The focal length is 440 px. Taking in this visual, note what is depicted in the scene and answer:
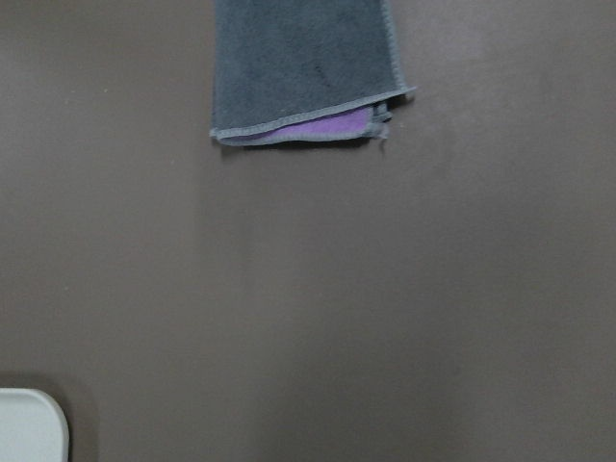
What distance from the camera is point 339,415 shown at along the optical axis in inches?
10.88

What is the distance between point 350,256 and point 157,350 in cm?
15.0

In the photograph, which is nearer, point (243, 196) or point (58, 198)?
point (243, 196)

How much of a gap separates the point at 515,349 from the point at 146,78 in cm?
31.8

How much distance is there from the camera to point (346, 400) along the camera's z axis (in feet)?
0.91

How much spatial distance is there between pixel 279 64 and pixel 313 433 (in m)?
0.24

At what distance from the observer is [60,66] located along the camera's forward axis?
1.184 ft

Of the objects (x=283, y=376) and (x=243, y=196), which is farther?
(x=243, y=196)

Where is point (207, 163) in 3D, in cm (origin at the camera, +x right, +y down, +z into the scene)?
(-7.3, -4.8, 32.1)

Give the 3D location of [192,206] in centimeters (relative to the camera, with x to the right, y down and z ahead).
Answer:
(-8.4, -1.7, 31.9)

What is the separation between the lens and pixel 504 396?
25.5cm

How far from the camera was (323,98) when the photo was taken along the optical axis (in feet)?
0.97

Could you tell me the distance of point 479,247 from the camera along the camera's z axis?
271 mm

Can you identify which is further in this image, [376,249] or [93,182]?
[93,182]

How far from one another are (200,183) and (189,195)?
1.2cm

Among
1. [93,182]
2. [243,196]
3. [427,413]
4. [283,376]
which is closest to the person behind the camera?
[427,413]

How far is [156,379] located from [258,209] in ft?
0.45

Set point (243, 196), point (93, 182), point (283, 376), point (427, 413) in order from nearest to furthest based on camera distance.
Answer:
point (427, 413)
point (283, 376)
point (243, 196)
point (93, 182)

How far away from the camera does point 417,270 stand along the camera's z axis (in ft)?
0.91

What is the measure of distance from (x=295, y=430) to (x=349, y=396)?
4.1 centimetres

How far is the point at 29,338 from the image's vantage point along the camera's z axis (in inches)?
13.07

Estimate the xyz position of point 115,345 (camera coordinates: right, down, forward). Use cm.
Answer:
(-13.7, 8.2, 31.6)

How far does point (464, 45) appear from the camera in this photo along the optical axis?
0.29 m
